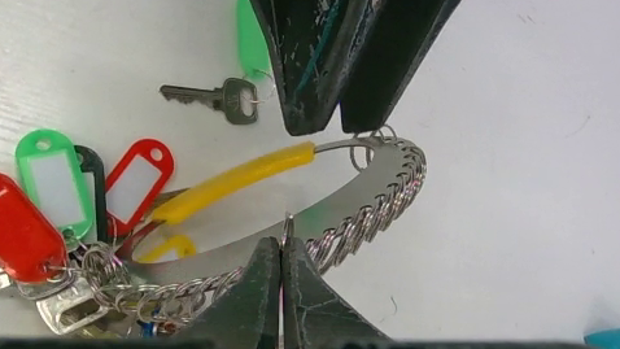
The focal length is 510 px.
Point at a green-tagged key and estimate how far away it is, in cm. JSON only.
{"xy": [53, 182], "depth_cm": 19.4}
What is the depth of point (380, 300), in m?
0.290
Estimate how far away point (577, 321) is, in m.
0.402
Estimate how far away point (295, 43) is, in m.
0.139
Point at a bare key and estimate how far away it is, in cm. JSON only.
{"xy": [235, 97], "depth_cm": 25.8}
